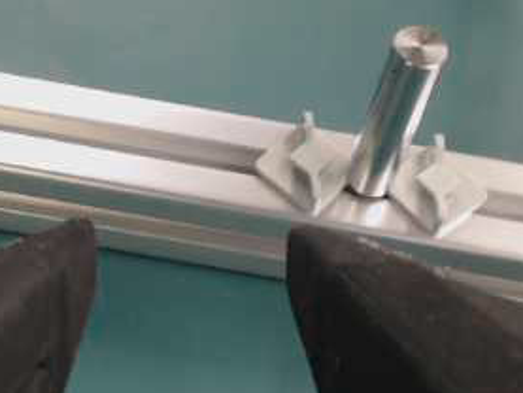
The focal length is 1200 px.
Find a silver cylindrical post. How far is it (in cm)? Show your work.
Location: (420, 50)
Edges: (370, 102), (420, 120)
Span in the image = √((420 − 370)² + (120 − 102)²) = 53 px
True span ≈ 1.2 cm
Depth = focal length × true span / span in the image = 1200 × 1.2 / 53 = 27.2 cm
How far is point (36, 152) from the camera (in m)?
0.310
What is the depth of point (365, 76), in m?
0.362
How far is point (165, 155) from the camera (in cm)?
31.8
